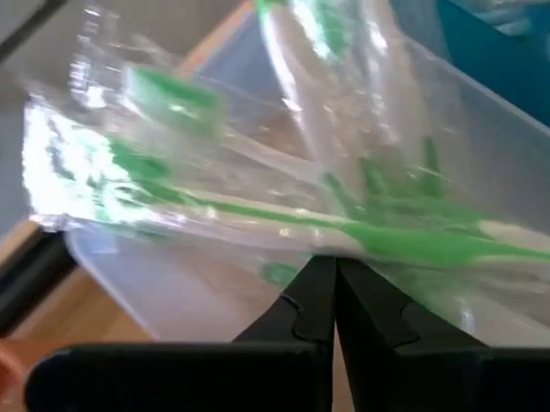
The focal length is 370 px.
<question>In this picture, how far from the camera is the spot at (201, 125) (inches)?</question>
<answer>5.5 in</answer>
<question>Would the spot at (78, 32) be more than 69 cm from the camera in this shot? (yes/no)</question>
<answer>yes</answer>
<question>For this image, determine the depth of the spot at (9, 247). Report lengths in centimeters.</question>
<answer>19.0 cm</answer>
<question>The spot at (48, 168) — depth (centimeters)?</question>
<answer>13.6 cm</answer>
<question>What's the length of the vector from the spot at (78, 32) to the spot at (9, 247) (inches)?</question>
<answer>54.9 in</answer>
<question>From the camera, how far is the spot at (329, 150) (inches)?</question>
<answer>5.0 in</answer>
